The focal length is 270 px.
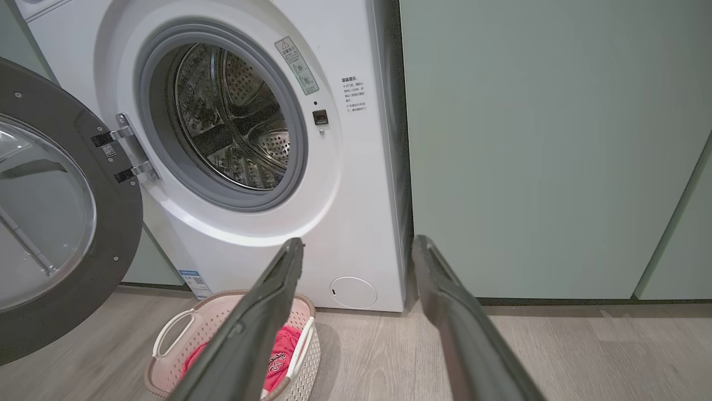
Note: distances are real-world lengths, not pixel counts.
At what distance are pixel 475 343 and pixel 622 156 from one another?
49.0 cm

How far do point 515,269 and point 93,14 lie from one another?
852 millimetres

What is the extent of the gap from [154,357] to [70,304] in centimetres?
17.3

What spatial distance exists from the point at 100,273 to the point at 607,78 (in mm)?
871

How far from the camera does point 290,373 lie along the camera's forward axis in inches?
16.35

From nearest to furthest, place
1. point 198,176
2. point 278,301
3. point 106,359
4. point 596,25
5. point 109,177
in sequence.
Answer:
1. point 278,301
2. point 596,25
3. point 109,177
4. point 198,176
5. point 106,359

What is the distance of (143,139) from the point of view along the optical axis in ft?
1.752

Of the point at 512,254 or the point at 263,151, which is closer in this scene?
the point at 512,254

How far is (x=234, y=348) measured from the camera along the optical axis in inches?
2.36

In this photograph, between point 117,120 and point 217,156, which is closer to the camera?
point 117,120

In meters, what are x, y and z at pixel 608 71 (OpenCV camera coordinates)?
(0.323, -0.167, 0.327)

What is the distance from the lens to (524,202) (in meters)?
0.443

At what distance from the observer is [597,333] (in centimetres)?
55.3

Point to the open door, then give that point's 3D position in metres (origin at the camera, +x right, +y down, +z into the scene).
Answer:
(50, 223), at (-0.504, 0.033, 0.425)

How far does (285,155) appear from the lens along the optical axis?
2.805 feet

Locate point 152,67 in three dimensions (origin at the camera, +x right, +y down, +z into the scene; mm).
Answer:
(-346, -232, 451)

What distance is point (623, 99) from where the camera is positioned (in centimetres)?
34.0

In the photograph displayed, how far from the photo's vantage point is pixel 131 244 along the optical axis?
0.548 meters
